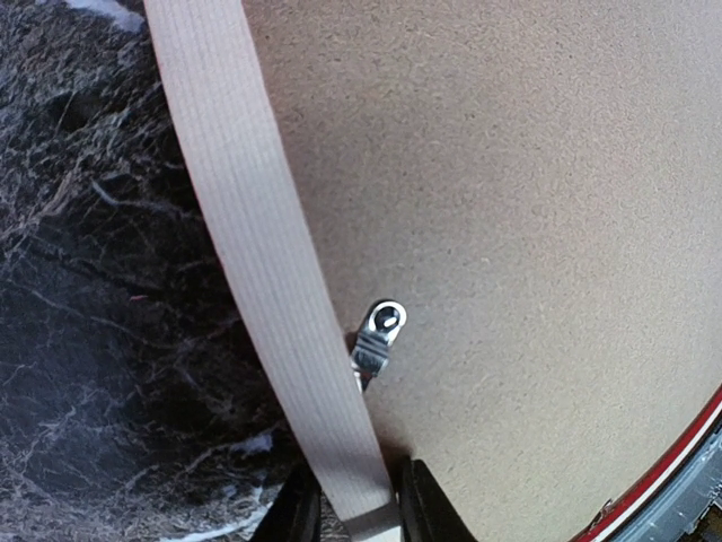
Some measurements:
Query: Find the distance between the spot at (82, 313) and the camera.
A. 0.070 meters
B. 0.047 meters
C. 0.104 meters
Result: A
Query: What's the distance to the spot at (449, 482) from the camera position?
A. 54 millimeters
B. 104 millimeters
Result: B
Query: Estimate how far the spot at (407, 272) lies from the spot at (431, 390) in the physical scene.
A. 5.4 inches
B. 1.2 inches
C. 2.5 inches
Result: B
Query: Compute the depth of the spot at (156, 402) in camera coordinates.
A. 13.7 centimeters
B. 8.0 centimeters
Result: B
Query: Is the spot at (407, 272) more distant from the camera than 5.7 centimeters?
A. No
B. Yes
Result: B
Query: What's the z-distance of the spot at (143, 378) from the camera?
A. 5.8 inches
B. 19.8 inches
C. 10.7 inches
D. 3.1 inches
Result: D
